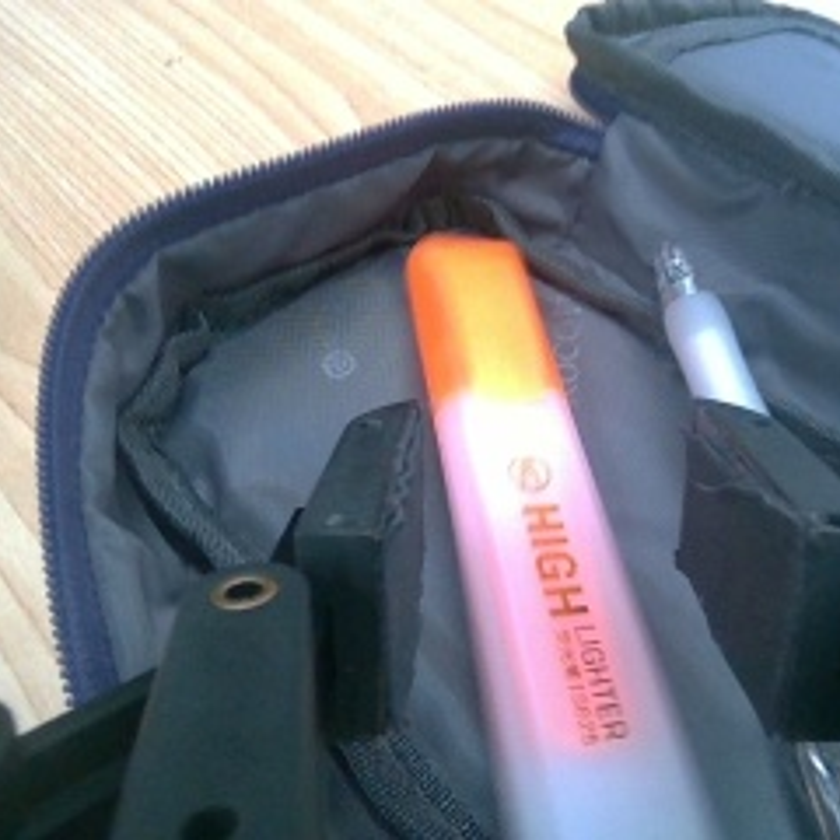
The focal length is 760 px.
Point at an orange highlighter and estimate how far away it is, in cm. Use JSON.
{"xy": [523, 474], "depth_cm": 10.7}
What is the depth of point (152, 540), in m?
0.120
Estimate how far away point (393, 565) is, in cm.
7.5
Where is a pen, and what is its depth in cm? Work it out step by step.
Position in the image: (705, 344)
Opposite edges: (672, 350), (729, 325)
Apparent size = √((729 − 672)² + (350 − 325)²) = 62 px
True size ≈ 1.1 cm
Depth = focal length × true size ÷ apparent size = 760 × 1.1 ÷ 62 = 13.5 cm
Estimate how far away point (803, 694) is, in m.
0.074
